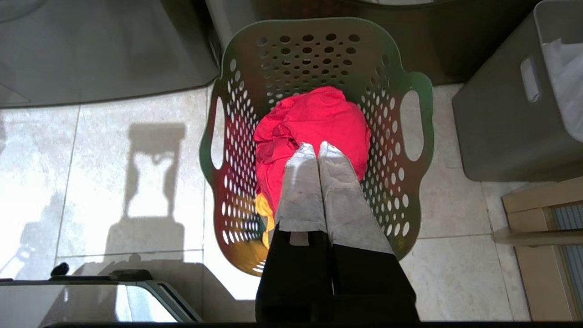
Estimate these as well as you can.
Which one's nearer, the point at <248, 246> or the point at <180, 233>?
The point at <248, 246>.
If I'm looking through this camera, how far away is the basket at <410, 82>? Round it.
Roughly 41 cm.
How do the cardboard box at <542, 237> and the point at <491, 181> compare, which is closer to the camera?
The cardboard box at <542, 237>.
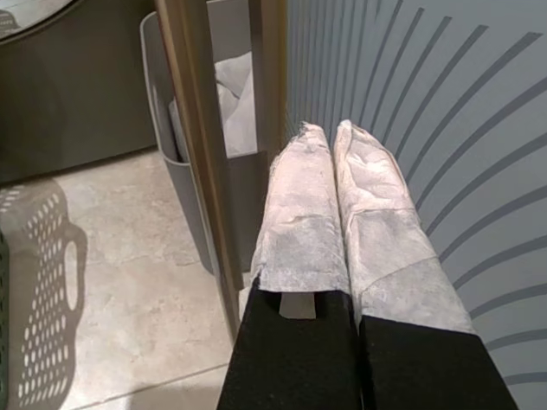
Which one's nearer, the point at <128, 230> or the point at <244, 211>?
The point at <244, 211>.
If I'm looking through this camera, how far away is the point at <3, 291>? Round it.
Roughly 77 cm.
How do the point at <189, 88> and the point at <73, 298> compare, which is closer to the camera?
The point at <189, 88>.
